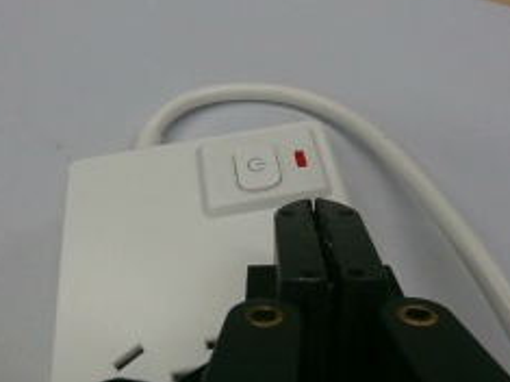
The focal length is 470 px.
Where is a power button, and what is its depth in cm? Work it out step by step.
Pixel: (259, 176)
Edges: (235, 167), (278, 167)
Apparent span = 278 - 235 = 43 px
Real span ~ 1.3 cm
Depth = focal length * real span / apparent span = 470 * 1.3 / 43 = 14.2 cm
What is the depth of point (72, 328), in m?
0.121
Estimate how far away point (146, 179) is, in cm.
14.7
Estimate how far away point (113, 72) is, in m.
0.215
